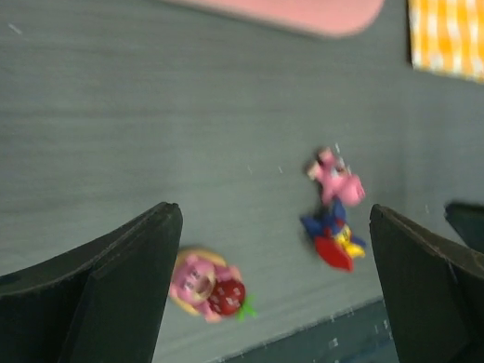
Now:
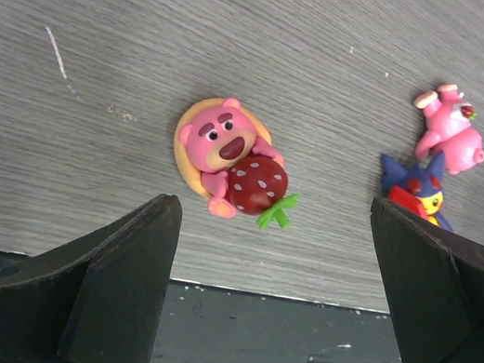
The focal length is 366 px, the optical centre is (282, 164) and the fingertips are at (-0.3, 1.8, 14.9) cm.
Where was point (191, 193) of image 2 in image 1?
[192, 315]
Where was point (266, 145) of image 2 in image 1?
[223, 270]
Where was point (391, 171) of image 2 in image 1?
[310, 227]
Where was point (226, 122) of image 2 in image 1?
[193, 272]
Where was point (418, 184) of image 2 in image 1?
[329, 229]
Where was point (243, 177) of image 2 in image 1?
[217, 301]
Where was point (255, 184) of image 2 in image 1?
[226, 302]
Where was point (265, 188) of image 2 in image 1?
[233, 301]
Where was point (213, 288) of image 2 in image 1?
[231, 359]
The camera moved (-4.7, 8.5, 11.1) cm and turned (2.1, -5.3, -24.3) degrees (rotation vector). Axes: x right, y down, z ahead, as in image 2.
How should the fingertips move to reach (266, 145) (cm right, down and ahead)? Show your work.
Match in image 1: (223, 270)
Lens distortion: small
Without the rotation = (223, 270) rotated by (-2.1, 5.3, 24.3) degrees = (215, 256)
Parallax in y = 256 - 145 = 111 px
Pixels from centre = 256 - 164 = 92 px
Depth = (focal length * move down - pixels from centre * move ahead) / parallax = (366 * 8.5 - 92 * 11.1) / 111 = (3111 - 1021.2) / 111 = 2089.8 / 111 = 18.8 cm
Right of the camera = (x - centre x) * depth / focal length = (266 - 282) * 18.8 / 366 = -0.8 cm
Down from the camera = (y - centre y) * depth / focal length = (145 - 164) * 18.8 / 366 = -1.0 cm
Offset = (right, down, depth) - fingertips = (-0.8, -1.0, 18.8) - (-0.3, 1.8, 14.9) = (-0.5, -2.8, 3.9) cm
Between the fingers? no
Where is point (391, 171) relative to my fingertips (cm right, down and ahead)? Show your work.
Match in image 1: (310, 227)
Lens distortion: small
Without the rotation = (310, 227) rotated by (-2.1, 5.3, 24.3) degrees = (312, 254)
Parallax in y = 254 - 171 = 83 px
Pixels from centre = 254 - 164 = 90 px
Depth = (focal length * move down - pixels from centre * move ahead) / parallax = (366 * 8.5 - 90 * 11.1) / 83 = (3111 - 999) / 83 = 2112 / 83 = 25.4 cm
Right of the camera = (x - centre x) * depth / focal length = (391 - 282) * 25.4 / 366 = 7.6 cm
Down from the camera = (y - centre y) * depth / focal length = (171 - 164) * 25.4 / 366 = 0.5 cm
Offset = (right, down, depth) - fingertips = (7.6, 0.5, 25.4) - (-0.3, 1.8, 14.9) = (7.9, -1.3, 10.5) cm
Between the fingers? no
